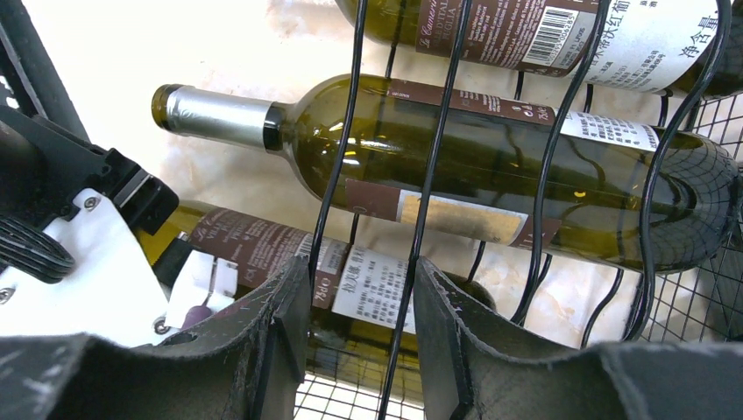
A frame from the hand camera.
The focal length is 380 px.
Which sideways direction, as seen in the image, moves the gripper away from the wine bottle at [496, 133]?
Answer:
left
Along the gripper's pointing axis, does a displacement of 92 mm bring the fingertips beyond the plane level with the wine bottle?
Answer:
yes
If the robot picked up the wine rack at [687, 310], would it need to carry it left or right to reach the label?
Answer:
left
